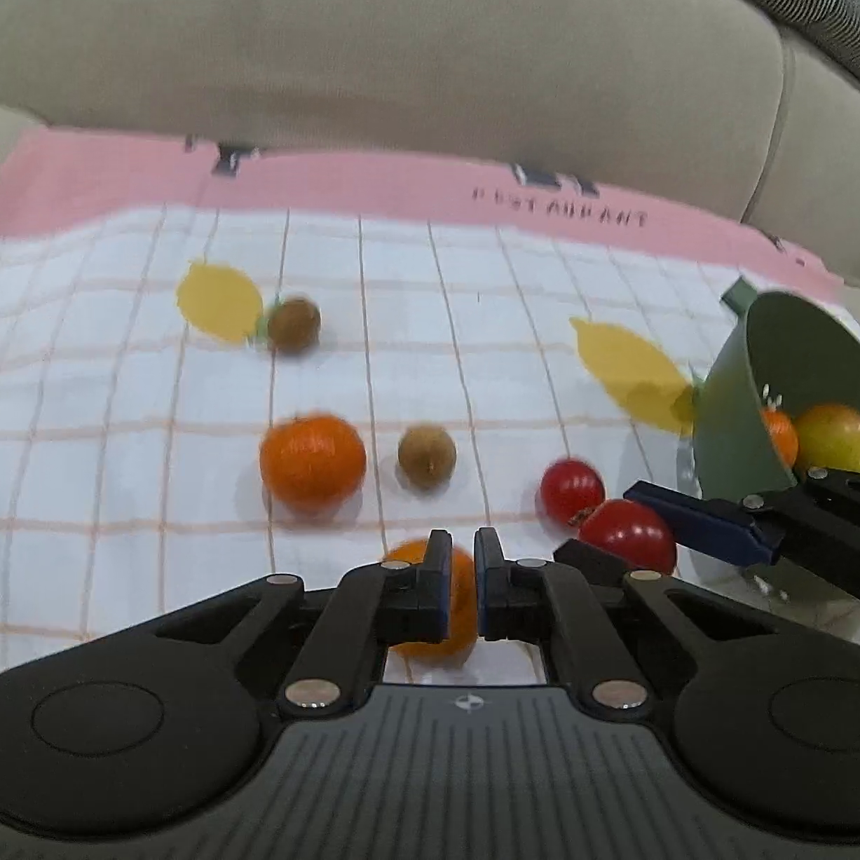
Which direction, left or right, must x grow across the image so that the tomato at (626, 529) gets a larger x than the orange at (311, 459)? right
If the orange at (311, 459) were nudged slightly rightward in the image, would it get farther sideways from the tomato at (626, 529)? no
